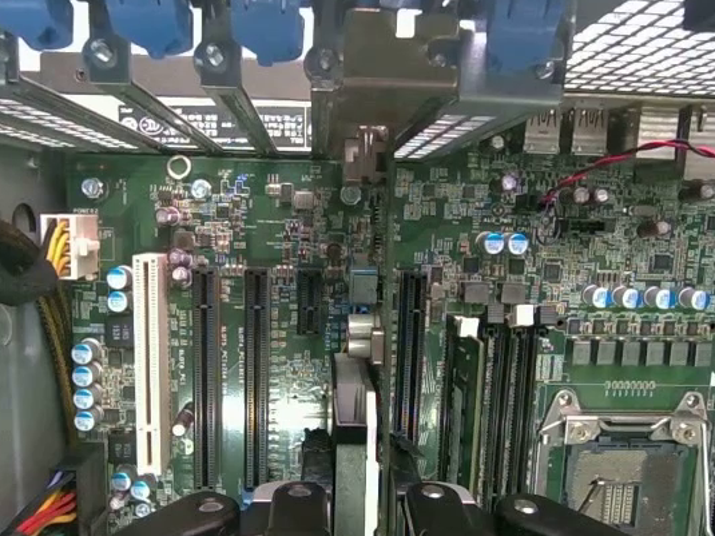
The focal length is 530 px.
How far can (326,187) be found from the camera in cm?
20.7

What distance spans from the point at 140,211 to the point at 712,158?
0.685 feet

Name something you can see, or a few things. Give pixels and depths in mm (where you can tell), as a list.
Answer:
- gpu (354, 468)
- motherboard (294, 227): 208 mm

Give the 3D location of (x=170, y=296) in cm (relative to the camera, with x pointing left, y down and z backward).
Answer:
(7.4, 1.1, -20.3)

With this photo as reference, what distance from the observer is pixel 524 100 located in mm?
103

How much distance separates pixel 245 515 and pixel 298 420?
115 mm

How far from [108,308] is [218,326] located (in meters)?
0.043

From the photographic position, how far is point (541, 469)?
0.224 m

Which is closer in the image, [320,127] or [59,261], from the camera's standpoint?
[320,127]

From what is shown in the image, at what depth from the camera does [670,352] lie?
0.224m

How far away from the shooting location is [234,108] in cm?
12.0

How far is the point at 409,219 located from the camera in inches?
8.30

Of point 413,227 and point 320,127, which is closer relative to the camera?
point 320,127

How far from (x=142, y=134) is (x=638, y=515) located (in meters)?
0.250

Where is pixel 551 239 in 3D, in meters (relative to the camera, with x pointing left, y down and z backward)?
(-0.078, -0.011, -0.216)

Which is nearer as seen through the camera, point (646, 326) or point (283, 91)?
point (283, 91)

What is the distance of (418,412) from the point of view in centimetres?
21.5

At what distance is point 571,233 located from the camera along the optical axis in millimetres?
217
